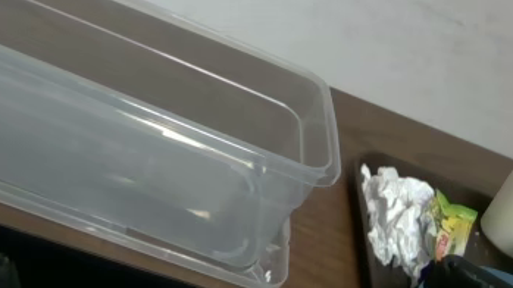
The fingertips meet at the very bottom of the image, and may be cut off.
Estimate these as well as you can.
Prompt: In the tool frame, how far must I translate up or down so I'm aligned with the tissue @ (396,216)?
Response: You'd move 17.2 centimeters down.

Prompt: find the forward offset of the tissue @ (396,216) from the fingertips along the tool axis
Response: Approx. 23.8 centimeters.

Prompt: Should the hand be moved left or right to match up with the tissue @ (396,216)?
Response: The tissue @ (396,216)? right.

